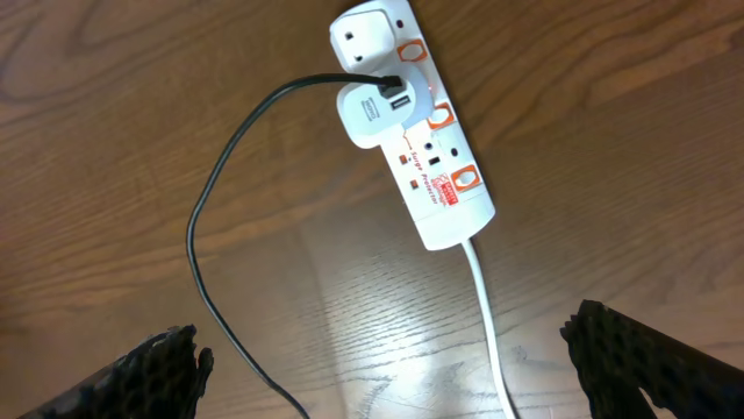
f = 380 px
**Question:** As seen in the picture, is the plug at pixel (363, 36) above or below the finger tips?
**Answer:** above

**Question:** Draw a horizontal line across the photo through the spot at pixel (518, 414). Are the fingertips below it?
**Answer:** no

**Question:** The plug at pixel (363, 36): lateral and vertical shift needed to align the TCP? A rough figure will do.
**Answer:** left by 1 centimeter; up by 7 centimeters

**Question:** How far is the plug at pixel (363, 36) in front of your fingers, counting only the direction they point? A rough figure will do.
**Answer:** 25 centimeters

